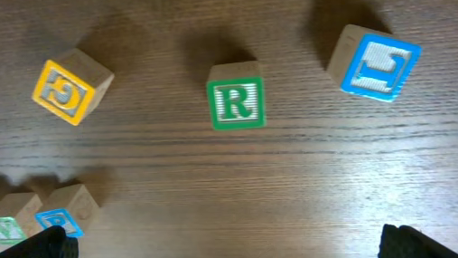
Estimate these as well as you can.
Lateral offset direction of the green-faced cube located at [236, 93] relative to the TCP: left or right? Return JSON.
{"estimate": "right"}
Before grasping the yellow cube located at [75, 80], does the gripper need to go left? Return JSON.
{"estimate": true}
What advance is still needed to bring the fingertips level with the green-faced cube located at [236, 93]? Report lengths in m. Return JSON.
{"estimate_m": 0.085}
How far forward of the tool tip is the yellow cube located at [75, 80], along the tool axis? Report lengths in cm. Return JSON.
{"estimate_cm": 9.2}
